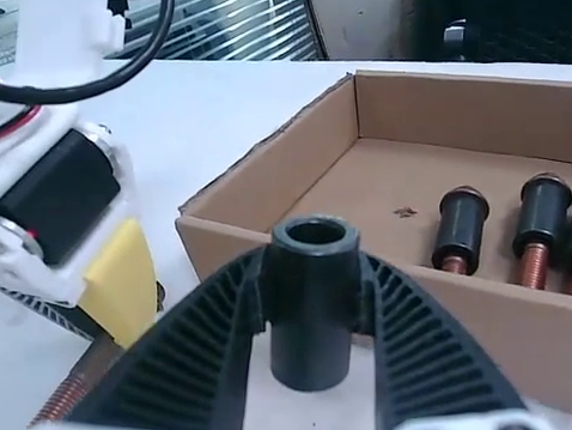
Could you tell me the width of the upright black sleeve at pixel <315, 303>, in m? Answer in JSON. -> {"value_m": 0.021}
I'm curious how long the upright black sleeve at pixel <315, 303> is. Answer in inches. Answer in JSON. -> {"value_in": 1.5}
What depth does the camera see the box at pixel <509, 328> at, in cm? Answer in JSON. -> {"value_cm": 15.5}
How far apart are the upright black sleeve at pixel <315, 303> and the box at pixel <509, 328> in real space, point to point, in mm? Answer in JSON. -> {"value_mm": 70}
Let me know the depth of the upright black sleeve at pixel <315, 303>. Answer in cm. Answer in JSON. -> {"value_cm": 11.2}
